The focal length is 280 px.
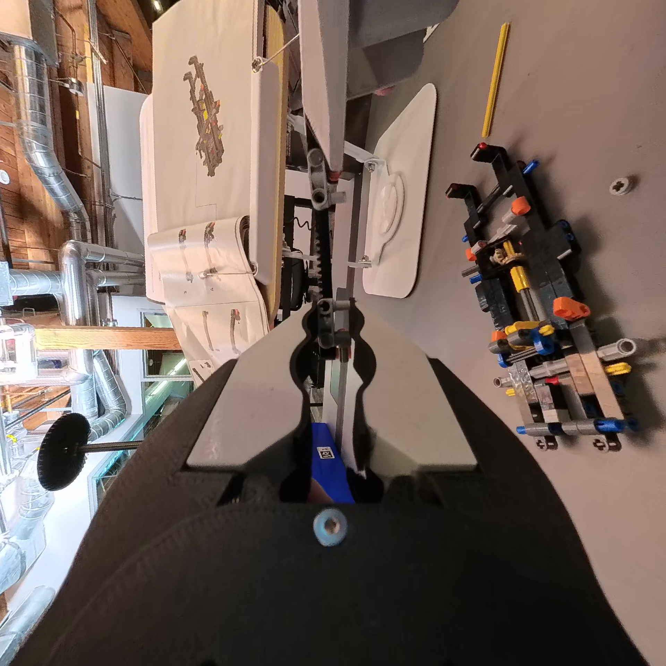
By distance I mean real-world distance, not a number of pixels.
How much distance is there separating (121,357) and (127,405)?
2.126ft

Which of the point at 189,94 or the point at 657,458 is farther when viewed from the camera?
the point at 189,94

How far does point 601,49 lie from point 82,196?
16.298ft

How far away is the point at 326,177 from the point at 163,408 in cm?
546.7

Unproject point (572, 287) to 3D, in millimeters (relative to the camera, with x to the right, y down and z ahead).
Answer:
(127, -24, 148)

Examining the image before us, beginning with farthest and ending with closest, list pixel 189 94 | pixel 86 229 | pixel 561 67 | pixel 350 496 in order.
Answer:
pixel 86 229, pixel 350 496, pixel 189 94, pixel 561 67

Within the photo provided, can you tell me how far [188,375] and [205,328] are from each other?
168.52 inches

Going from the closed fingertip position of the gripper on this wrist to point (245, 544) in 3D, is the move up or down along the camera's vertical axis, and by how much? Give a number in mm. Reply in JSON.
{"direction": "down", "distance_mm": 51}

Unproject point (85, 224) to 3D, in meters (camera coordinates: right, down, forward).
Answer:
(-2.650, -1.159, 2.996)

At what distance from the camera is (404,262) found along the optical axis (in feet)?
1.107

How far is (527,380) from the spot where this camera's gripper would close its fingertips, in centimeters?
13.0

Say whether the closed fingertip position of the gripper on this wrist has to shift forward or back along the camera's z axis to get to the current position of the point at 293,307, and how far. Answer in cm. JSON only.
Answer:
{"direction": "forward", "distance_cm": 253.5}

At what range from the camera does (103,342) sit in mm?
2469

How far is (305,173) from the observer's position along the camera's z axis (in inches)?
171.23

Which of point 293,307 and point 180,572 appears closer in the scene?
point 180,572

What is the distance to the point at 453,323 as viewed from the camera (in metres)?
0.254

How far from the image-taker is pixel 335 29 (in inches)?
3.69

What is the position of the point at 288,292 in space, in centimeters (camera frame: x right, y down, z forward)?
(-29.3, -26.4, 182.4)

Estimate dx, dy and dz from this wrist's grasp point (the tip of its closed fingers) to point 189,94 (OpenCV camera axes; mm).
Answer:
(-171, -269, 182)

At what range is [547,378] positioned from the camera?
0.161m

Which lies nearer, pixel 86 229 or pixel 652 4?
pixel 652 4

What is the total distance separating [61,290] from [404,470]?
3.630 meters

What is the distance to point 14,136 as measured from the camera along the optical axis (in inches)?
119.94

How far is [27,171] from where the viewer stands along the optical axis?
3.120 metres

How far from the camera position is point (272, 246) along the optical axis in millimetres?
302

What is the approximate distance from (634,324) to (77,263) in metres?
3.516

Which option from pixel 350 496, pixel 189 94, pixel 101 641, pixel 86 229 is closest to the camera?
pixel 101 641
